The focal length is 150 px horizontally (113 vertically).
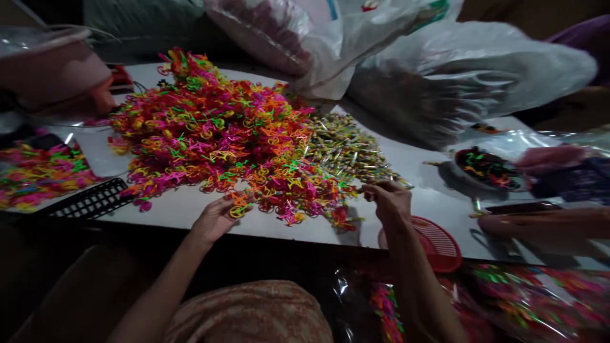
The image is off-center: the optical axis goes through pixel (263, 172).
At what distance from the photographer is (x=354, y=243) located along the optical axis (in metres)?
0.36

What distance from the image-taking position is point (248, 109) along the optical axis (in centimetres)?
40.3

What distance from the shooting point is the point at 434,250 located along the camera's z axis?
0.37 m

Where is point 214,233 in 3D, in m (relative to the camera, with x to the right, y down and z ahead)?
(-0.089, 0.147, 0.273)

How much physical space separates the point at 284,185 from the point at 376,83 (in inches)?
25.95

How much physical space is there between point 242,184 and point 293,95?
634 millimetres

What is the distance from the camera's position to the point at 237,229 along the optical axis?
35.8 cm

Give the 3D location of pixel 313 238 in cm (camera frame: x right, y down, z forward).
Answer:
(11.8, 20.8, 35.5)

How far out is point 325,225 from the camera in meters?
0.38

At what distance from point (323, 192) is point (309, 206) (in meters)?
0.07

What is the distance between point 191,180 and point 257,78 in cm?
79.6

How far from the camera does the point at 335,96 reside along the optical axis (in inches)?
24.16

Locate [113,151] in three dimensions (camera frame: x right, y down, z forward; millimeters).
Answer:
(-459, -84, 465)

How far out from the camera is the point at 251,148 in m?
0.44

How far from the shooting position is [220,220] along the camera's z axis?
29.4 centimetres

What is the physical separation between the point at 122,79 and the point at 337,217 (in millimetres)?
1047

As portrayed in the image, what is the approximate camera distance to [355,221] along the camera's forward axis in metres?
0.38

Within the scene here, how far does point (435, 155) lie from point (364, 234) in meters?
0.52
